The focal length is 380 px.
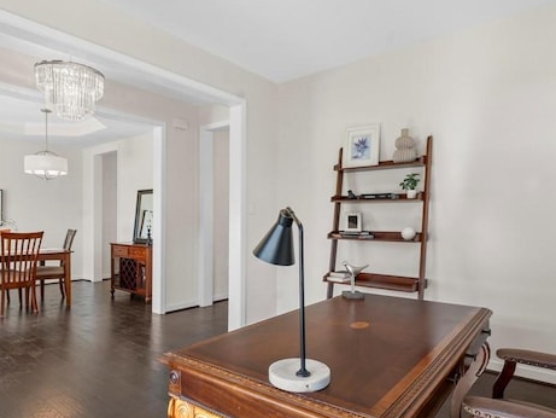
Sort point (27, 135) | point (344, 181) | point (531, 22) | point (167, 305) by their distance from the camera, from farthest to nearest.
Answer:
1. point (27, 135)
2. point (167, 305)
3. point (344, 181)
4. point (531, 22)

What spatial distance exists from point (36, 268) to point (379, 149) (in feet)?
14.6

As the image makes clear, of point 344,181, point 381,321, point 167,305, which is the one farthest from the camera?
point 167,305

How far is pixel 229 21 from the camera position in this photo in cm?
291

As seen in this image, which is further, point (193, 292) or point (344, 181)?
point (193, 292)

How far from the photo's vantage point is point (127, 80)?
4112 mm

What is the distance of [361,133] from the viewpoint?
360 centimetres

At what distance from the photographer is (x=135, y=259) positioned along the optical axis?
17.3ft

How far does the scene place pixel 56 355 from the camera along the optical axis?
3.12 metres

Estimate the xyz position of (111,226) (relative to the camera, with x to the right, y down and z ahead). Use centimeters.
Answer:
(-340, 36, 764)

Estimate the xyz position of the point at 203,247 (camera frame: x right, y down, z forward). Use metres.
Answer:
(-1.02, 0.52, 5.11)

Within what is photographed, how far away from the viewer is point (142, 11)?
2.76 metres

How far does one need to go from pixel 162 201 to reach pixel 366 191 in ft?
8.21

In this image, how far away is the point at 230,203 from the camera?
153 inches

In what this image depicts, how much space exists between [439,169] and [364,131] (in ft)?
2.52

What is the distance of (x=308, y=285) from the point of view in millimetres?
3919

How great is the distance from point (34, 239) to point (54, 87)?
2.65 meters

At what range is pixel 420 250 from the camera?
322cm

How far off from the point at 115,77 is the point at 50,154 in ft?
6.50

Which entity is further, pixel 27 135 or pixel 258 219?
pixel 27 135

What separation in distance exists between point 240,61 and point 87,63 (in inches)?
55.8

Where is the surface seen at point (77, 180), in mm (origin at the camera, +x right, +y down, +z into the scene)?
(-3871, -540, 7244)

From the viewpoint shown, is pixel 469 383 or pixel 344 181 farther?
pixel 344 181
